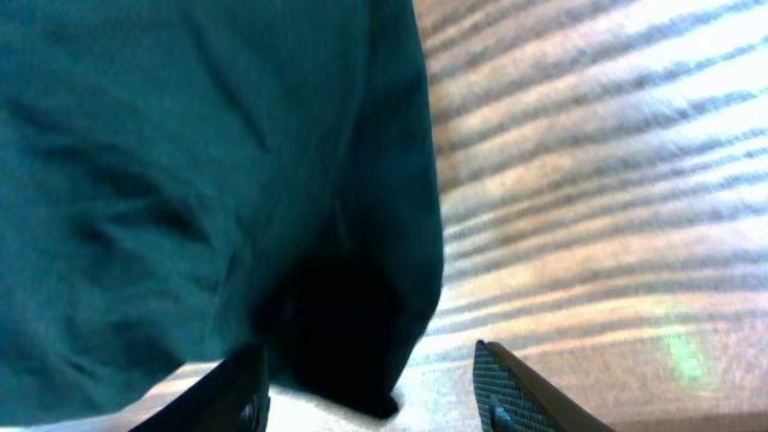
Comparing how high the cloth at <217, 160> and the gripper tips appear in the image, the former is higher.
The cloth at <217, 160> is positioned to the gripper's left.
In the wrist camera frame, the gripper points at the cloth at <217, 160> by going up.
